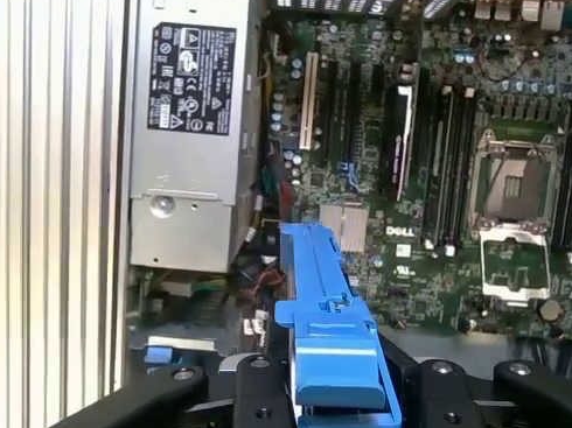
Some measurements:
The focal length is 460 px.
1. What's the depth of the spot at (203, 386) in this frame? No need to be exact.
10 centimeters, roughly.
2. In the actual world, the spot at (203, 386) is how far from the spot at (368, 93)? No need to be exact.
Around 36 centimeters.
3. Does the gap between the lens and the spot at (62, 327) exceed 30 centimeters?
yes
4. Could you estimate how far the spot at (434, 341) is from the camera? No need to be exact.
Maybe 46 centimeters.
